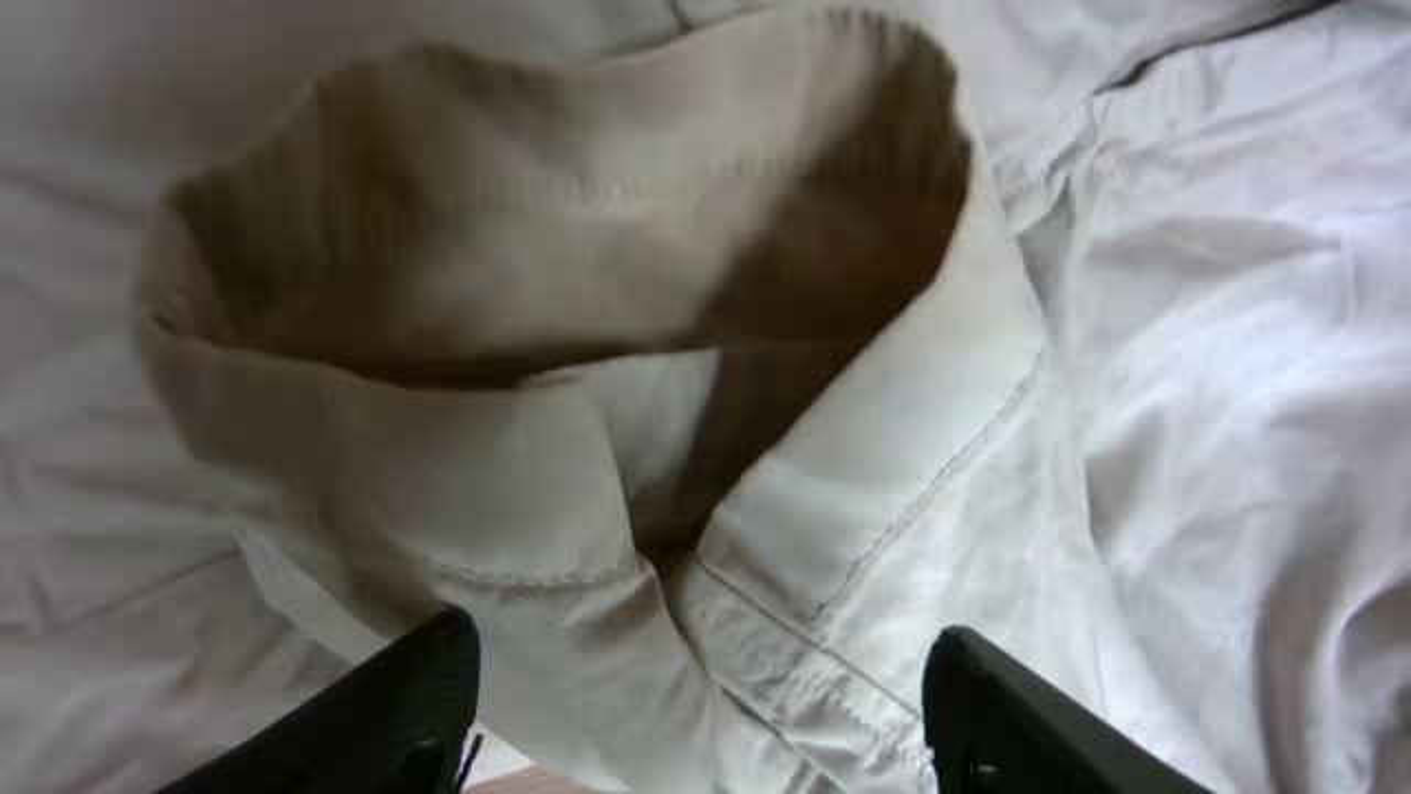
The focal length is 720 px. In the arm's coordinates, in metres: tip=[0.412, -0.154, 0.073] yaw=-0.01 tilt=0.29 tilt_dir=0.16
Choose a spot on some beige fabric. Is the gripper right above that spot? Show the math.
Beige fabric: pixel (589, 323)
Going straight down, the gripper lands at: (614, 432)
Offset right in the picture ≈ -0.003 m
Offset up in the picture ≈ 0.023 m
Picture right, in the arm's axes = (cos(yaw), sin(yaw)) = (cos(-0.01), sin(-0.01)) = (1.000, -0.010)
Picture up, in the arm's axes = (-sin(yaw), cos(yaw)) = (0.010, 1.000)
Move = offset right · picture right + offset up · picture up = -0.003 · (1.000, -0.010) + 0.023 · (0.010, 1.000) = (-0.003, 0.023) m
Target = tip + move = (0.412, -0.154) + (-0.003, 0.023) = (0.409, -0.131) m
Distance to move = √((-0.003)² + 0.023²) = 0.023 m
Lined up (within 0.02 m)? 0.023 ≥ 0.02, so no
